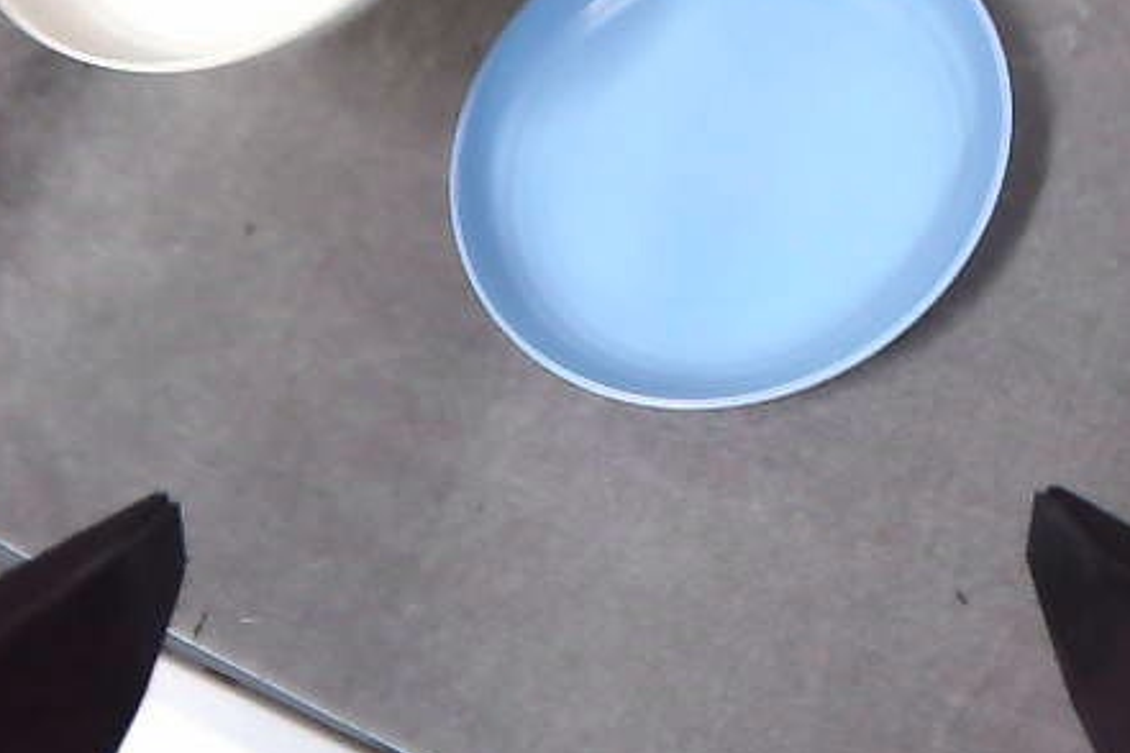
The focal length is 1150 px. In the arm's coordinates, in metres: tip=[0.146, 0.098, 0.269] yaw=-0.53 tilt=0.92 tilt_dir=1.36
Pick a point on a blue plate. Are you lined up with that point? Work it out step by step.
Blue plate: pixel (734, 139)
Spot straight below the gripper: (934, 741)
Gap right in the picture ~ -0.045 m
Gap up in the picture ~ 0.201 m
Picture right, in the arm's axes = (cos(yaw), sin(yaw)) = (cos(-0.53), sin(-0.53)) = (0.863, -0.506)
Picture up, in the arm's axes = (-sin(yaw), cos(yaw)) = (0.506, 0.863)
Move = gap right * picture right + gap up * picture up = -0.045 * (0.863, -0.506) + 0.201 * (0.506, 0.863) = (0.063, 0.196) m
Goal = tip + move = (0.146, 0.098) + (0.063, 0.196) = (0.209, 0.294) m
Length of the move = sqrt(0.063**2 + 0.196**2) = 0.206 m
Lined up (within 0.02 m)? 0.206 >= 0.02, so no
